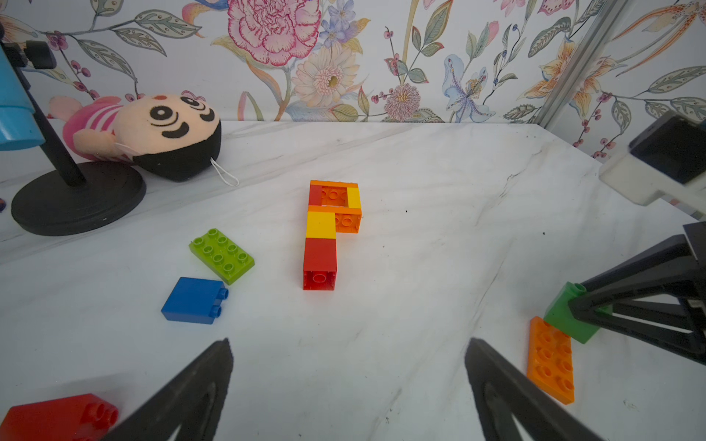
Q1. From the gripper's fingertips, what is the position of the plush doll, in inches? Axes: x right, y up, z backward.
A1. (-8.6, 5.3, -7.1)

